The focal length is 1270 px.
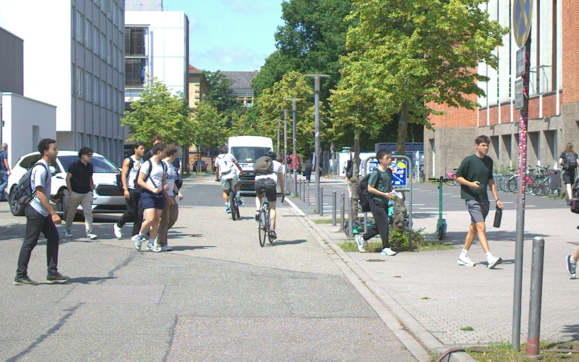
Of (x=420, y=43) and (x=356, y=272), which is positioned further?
(x=420, y=43)

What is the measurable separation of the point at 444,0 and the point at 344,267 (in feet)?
16.5

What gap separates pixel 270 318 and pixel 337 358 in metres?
2.55

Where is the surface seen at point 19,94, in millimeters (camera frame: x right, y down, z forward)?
(-12823, -4075, 60327)

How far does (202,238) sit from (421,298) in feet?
34.0

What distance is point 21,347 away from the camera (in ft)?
35.2

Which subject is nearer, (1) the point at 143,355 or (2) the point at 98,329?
(1) the point at 143,355

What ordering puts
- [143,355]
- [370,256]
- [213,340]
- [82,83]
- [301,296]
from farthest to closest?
[82,83], [370,256], [301,296], [213,340], [143,355]

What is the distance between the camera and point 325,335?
38.4 ft

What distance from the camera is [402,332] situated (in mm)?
12108

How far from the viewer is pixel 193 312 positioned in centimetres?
1338

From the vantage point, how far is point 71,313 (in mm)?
13033

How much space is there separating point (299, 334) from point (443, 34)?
36.6 feet

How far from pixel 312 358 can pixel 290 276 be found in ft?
22.8

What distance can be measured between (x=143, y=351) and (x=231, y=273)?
6983 millimetres

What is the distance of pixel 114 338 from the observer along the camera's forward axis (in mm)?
11299

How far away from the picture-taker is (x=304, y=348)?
11014 mm

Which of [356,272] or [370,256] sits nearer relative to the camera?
[356,272]

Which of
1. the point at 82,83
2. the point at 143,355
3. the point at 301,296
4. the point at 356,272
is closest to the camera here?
the point at 143,355

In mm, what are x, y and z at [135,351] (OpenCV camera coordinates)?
(-1280, 1403, 10561)

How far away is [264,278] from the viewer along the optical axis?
16935 millimetres

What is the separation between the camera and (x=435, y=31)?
861 inches

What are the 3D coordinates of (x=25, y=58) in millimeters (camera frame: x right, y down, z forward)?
(-14441, -6650, 69594)
